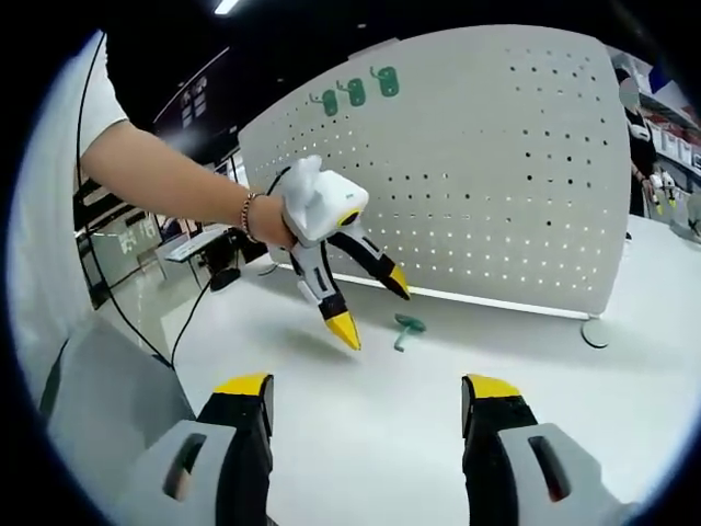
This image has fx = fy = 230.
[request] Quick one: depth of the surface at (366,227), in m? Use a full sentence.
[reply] The surface at (366,227) lies at roughly 0.363m from the camera.
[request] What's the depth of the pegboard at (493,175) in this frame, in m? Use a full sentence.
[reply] The estimated depth of the pegboard at (493,175) from the camera is 0.219m.
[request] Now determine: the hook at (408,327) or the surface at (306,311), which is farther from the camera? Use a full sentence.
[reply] Measured from the camera, the farther of the hook at (408,327) and the surface at (306,311) is the surface at (306,311).
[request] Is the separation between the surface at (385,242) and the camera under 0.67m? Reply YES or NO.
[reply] YES
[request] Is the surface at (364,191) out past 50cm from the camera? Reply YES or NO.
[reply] NO
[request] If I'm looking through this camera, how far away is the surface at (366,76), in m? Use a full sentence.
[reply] The range from the camera to the surface at (366,76) is 0.233m.
